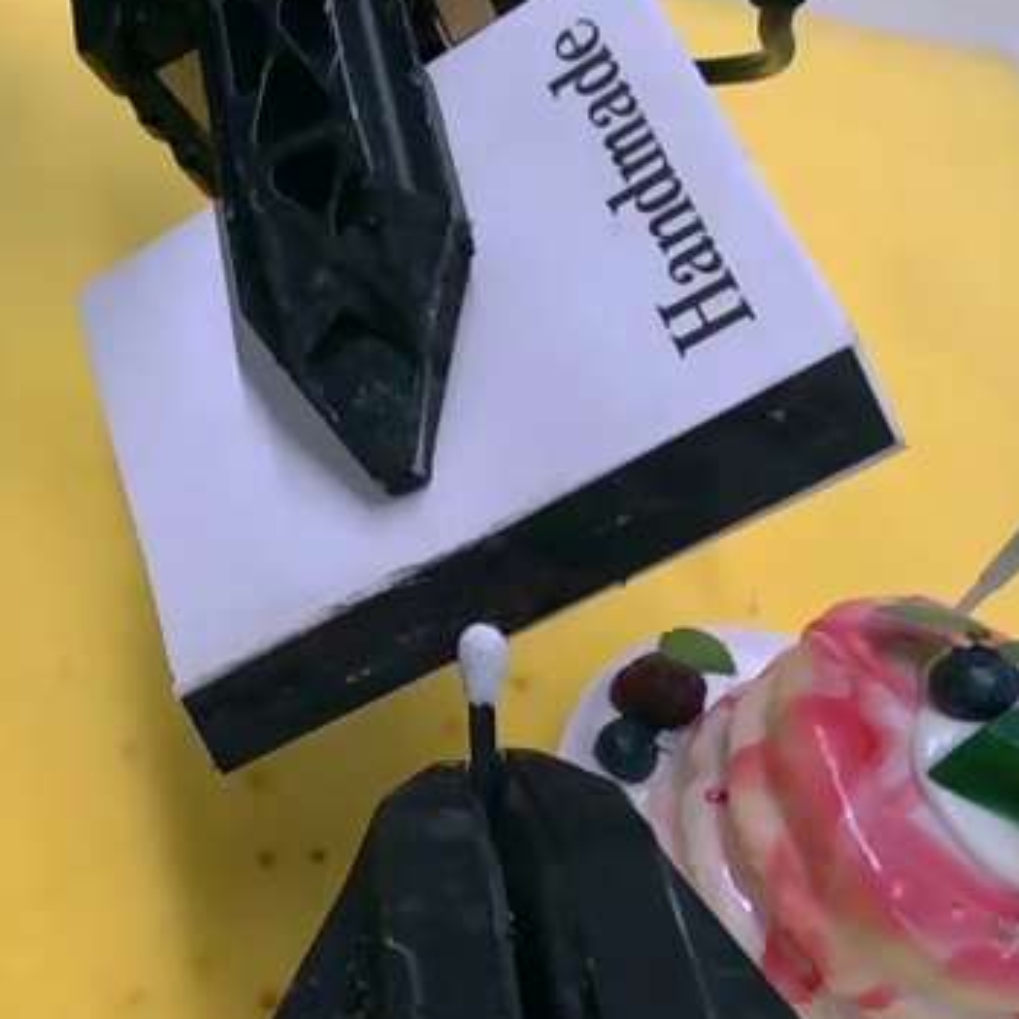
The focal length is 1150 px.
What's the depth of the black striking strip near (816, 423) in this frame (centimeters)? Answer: Close to 11.6 cm.
